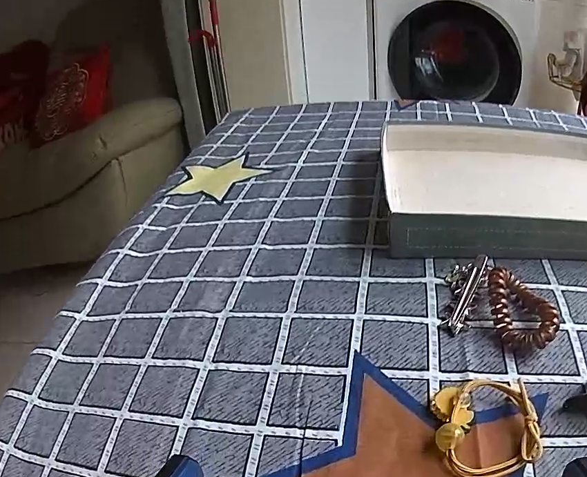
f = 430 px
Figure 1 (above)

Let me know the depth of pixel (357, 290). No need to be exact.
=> Approximately 27 centimeters
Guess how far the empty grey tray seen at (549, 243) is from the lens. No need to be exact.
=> Approximately 26 centimeters
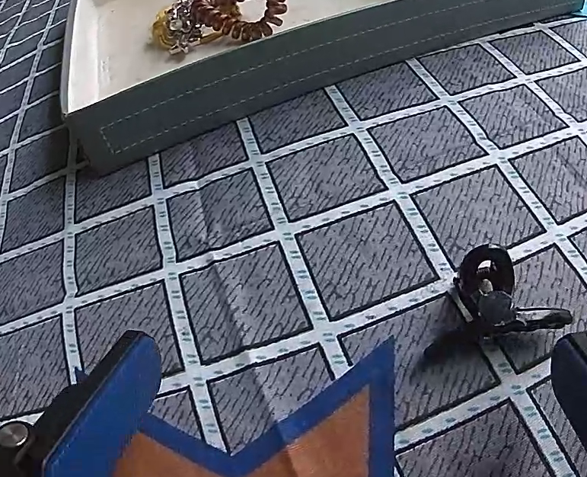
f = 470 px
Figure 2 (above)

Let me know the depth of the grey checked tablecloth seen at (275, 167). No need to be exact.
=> Approximately 18 centimeters
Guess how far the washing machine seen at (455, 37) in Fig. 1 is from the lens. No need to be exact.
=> Approximately 128 centimeters
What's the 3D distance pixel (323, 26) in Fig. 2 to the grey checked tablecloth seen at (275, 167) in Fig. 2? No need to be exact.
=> Approximately 6 centimeters
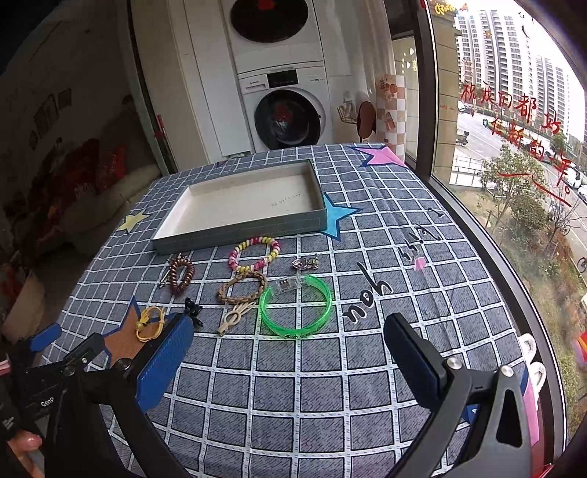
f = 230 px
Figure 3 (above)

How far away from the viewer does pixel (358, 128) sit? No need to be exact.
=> Approximately 123 centimeters
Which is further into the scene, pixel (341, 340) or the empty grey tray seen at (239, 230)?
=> The empty grey tray seen at (239, 230)
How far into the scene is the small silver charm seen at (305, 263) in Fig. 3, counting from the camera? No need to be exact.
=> Approximately 28 centimeters
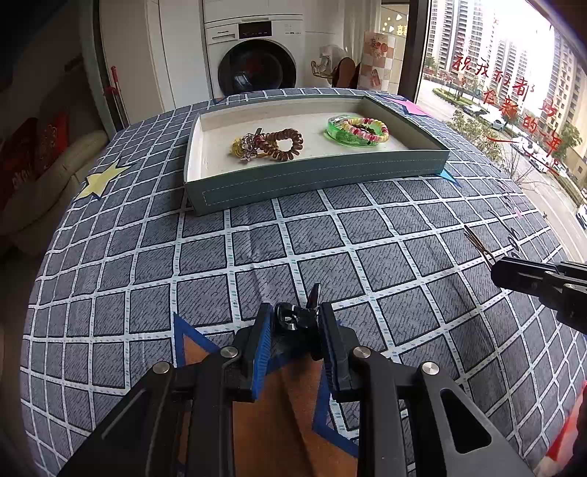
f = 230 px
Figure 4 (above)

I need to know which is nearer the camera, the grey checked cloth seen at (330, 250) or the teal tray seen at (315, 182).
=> The grey checked cloth
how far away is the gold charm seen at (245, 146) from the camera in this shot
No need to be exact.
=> Approximately 22 centimeters
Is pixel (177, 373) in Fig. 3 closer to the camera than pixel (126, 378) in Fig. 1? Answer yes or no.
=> Yes
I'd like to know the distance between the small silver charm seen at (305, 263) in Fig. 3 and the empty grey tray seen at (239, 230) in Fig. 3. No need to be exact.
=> Approximately 11 centimeters
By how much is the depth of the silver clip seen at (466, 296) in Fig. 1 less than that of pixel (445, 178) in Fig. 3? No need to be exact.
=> 85 centimeters
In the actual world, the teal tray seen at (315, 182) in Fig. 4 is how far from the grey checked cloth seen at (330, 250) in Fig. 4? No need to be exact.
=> Approximately 7 centimeters
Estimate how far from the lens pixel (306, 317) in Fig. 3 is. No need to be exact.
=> Approximately 23 centimeters
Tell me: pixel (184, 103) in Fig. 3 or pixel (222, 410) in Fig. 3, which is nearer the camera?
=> Pixel (222, 410) in Fig. 3
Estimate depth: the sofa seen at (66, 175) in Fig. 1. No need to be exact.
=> Approximately 111 centimeters
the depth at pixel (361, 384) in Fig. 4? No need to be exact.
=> Approximately 7 centimeters
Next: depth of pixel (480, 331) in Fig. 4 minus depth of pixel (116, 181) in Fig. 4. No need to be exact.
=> Approximately -12 centimeters
